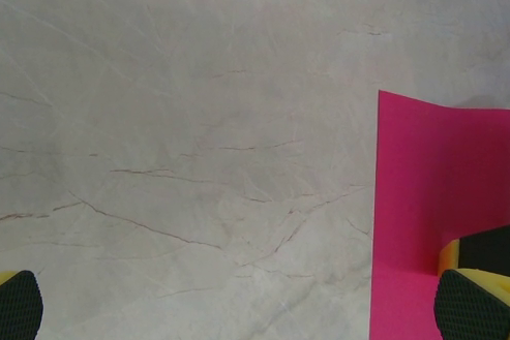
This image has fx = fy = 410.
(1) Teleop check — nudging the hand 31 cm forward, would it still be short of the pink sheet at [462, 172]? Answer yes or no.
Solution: no
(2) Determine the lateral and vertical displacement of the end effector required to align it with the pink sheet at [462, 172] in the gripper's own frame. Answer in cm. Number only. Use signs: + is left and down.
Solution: (-14.2, 5.6)
